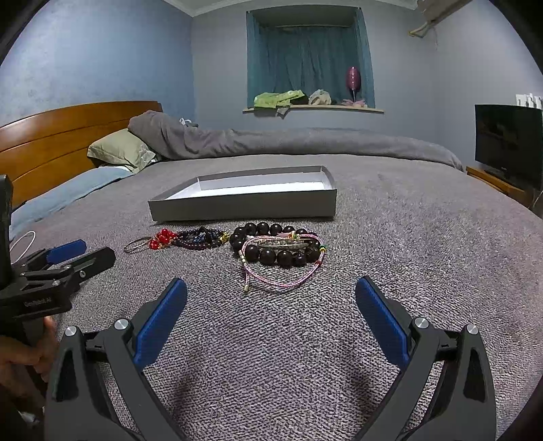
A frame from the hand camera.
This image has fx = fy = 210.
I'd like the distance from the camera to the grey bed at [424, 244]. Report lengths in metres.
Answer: Approx. 0.18 m.
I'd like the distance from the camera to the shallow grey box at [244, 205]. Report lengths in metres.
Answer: Approx. 0.28 m.
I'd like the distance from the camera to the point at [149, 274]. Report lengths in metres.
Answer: Approx. 0.19 m.
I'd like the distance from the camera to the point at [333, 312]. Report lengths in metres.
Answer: Approx. 0.14 m.
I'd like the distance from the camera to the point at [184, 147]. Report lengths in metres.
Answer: Approx. 1.05 m.
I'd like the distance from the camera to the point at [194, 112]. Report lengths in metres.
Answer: Approx. 2.25 m.
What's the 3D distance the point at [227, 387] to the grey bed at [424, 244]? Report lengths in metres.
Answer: Approx. 0.23 m.
